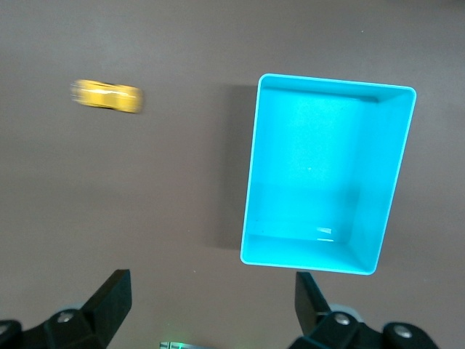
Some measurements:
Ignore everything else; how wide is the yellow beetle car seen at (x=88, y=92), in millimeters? 44 millimeters.
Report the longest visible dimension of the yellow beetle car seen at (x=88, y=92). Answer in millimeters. 137 millimeters.
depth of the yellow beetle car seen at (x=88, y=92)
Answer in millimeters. 536 millimeters.
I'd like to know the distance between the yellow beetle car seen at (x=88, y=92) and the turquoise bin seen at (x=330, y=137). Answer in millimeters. 475 millimeters.
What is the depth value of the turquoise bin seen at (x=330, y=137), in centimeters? 54.8 centimeters.
